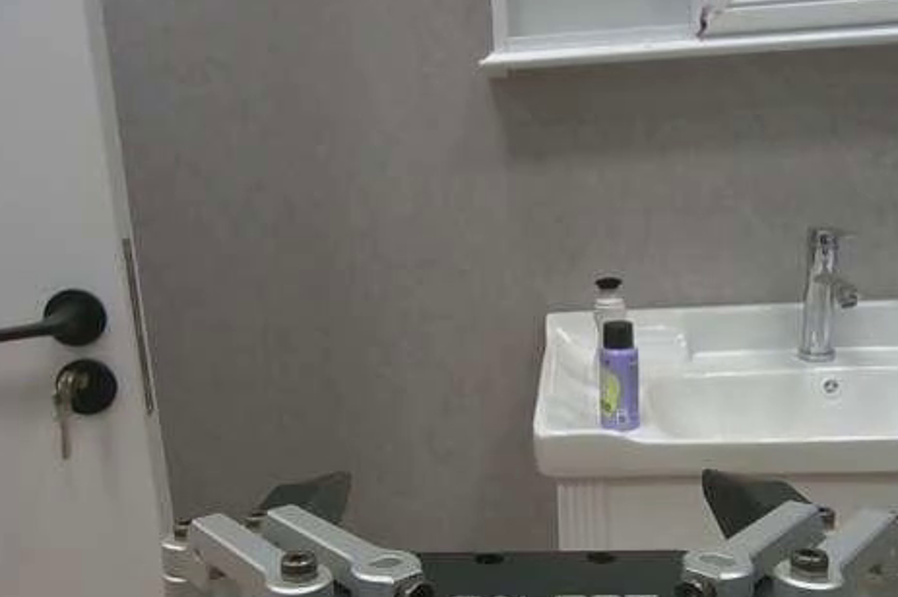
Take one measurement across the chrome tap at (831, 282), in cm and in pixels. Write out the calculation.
True size ≈ 18.9 cm
Opposite edges: (825, 360), (835, 231)
Size in pixels = √((835 - 825)² + (360 - 231)²) = 129 px
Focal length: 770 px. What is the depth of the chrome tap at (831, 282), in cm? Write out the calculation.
Distance = focal length × true size / size in pixels = 770 × 18.9 / 129 = 112.8 cm
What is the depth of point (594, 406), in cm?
94.5
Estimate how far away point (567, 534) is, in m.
0.790
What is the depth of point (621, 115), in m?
1.143
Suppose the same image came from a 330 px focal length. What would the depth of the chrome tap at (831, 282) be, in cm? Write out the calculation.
Distance = focal length × true size / size in pixels = 330 × 18.9 / 129 = 48.3 cm
